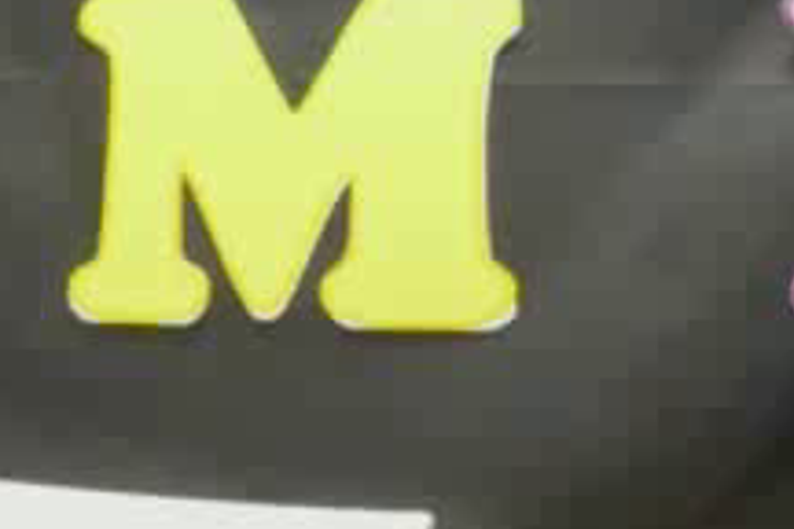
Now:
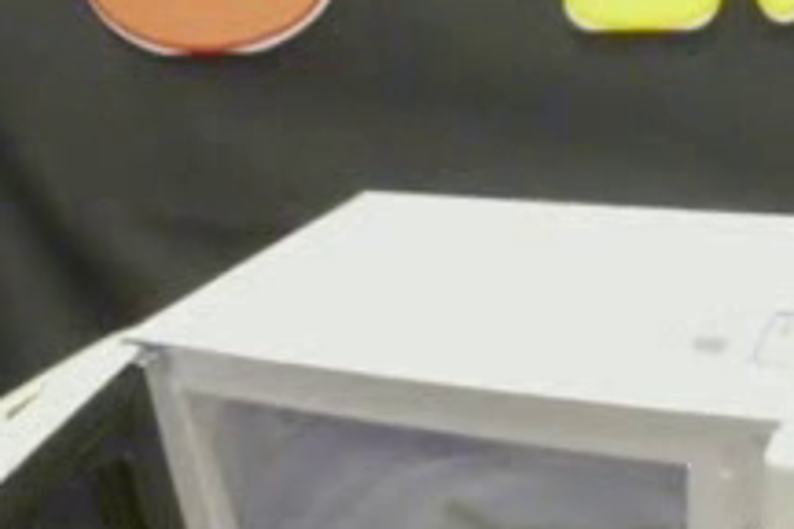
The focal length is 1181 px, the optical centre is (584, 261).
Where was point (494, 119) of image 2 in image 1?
[8, 398]
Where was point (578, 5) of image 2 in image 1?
[80, 298]
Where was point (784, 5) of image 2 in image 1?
[265, 304]
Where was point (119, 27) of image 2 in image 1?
out of view
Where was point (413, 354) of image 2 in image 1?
out of view
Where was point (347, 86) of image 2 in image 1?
out of view
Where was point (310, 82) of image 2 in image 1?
out of view
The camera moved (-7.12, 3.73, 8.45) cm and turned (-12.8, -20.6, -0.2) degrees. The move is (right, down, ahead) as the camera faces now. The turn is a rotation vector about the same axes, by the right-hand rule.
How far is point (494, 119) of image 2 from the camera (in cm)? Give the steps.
In image 1: (8, 398)
Lens distortion: too large to triangulate
Estimated depth ≈ 93.1 cm
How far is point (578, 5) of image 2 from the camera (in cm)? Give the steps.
In image 1: (80, 298)
Lens distortion: too large to triangulate
Estimated depth ≈ 88.7 cm
